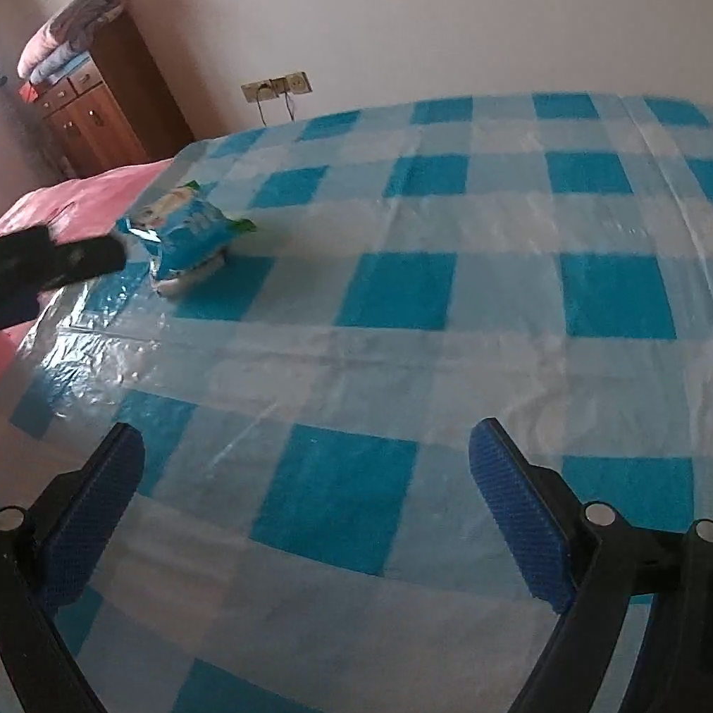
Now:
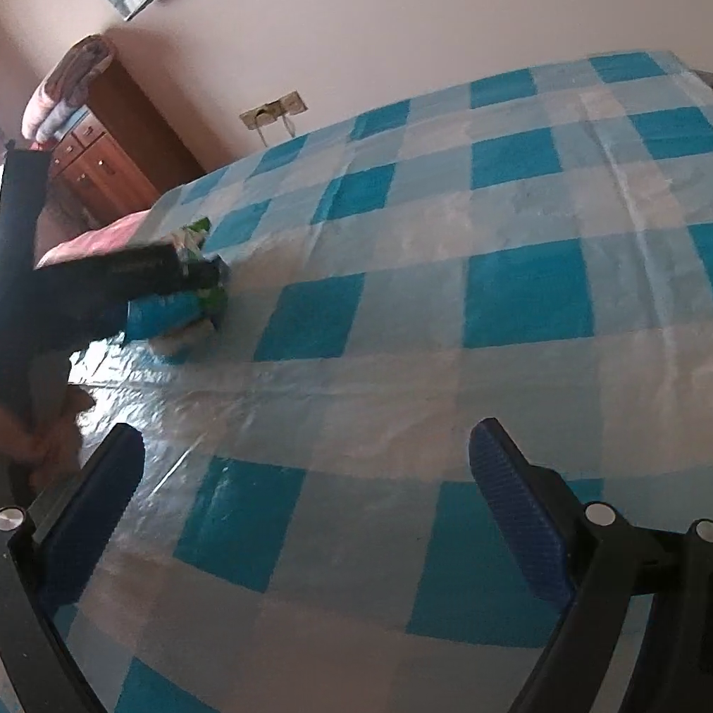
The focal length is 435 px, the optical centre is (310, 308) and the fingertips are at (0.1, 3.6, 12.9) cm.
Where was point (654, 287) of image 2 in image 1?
out of view
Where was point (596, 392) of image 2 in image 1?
[679, 385]
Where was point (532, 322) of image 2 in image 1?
[623, 321]
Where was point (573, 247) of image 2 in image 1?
[651, 262]
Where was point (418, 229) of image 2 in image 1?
[503, 220]
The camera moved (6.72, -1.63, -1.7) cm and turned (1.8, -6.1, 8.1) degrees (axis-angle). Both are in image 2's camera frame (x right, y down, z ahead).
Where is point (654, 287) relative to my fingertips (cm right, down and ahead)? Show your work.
Match in image 1: out of view, so can't triangulate
Depth ≈ 13.5 cm
Right of the camera ≈ 13.9 cm
Down from the camera ≈ -0.9 cm
Offset = (right, down, depth) - fingertips = (13.9, -0.9, 13.5) - (0.1, 3.6, 12.9) = (13.8, -4.5, 0.6) cm
Between the fingers? no
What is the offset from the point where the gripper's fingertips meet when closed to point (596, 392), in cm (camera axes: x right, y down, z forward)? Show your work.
Match in image 1: (679, 385)
Lens distortion: too large to triangulate
Depth ≈ 12.7 cm
Right of the camera ≈ 10.1 cm
Down from the camera ≈ 3.0 cm
Offset = (right, down, depth) - fingertips = (10.1, 3.0, 12.7) - (0.1, 3.6, 12.9) = (10.0, -0.6, -0.2) cm
Between the fingers? no
